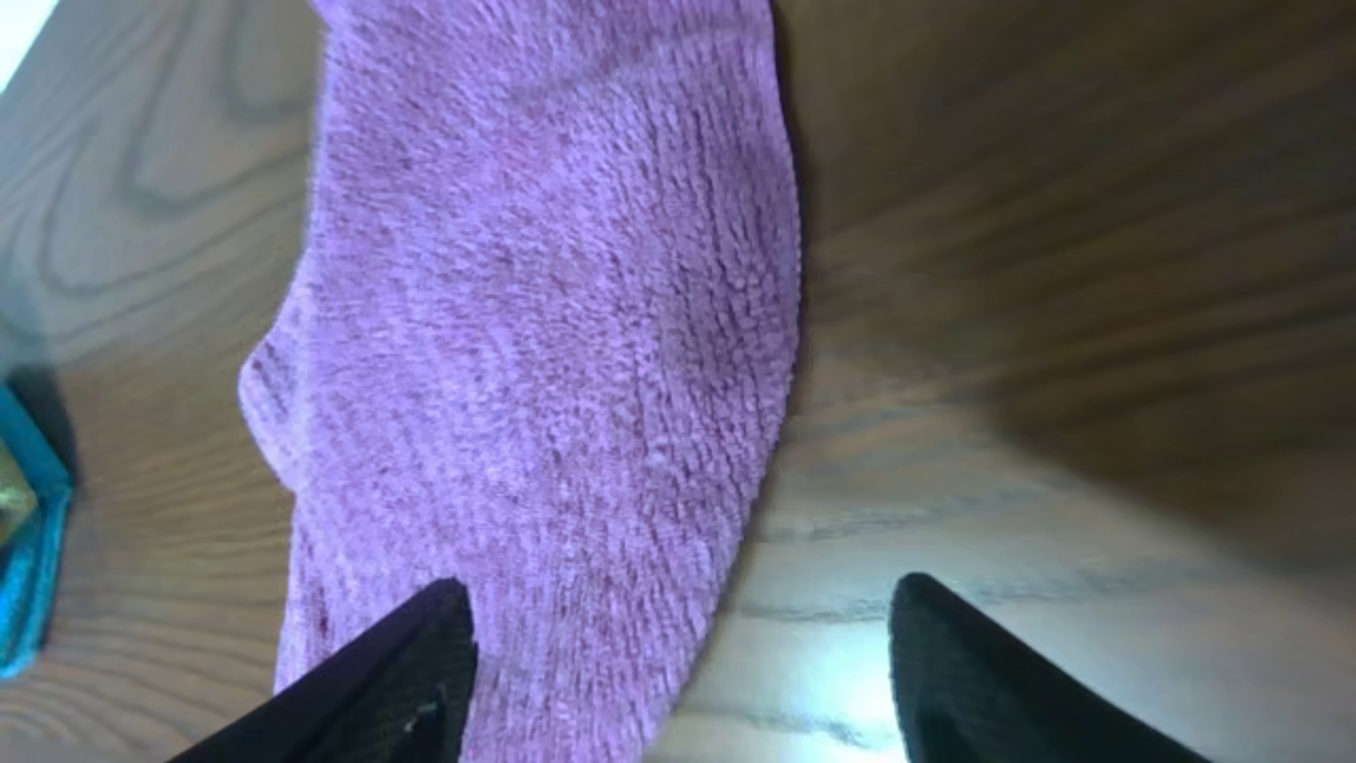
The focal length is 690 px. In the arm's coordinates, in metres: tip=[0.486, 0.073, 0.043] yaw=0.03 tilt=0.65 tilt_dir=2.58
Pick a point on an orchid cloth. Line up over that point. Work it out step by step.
Orchid cloth: pixel (539, 318)
Going straight down, the gripper lands at: (809, 534)
Offset right in the picture ≈ -0.066 m
Offset up in the picture ≈ 0.043 m
Picture right, in the arm's axes = (cos(yaw), sin(yaw)) = (cos(0.03), sin(0.03)) = (1.000, 0.030)
Picture up, in the arm's axes = (-sin(yaw), cos(yaw)) = (-0.030, 1.000)
Move = offset right × picture right + offset up × picture up = -0.066 × (1.000, 0.030) + 0.043 × (-0.030, 1.000) = (-0.067, 0.041) m
New position = tip + move = (0.486, 0.073) + (-0.067, 0.041) = (0.419, 0.114) m
Length of the move = √((-0.067)² + 0.041²) = 0.079 m
Lined up to begin with (within 0.02 m)? 0.079 ≥ 0.02, so no
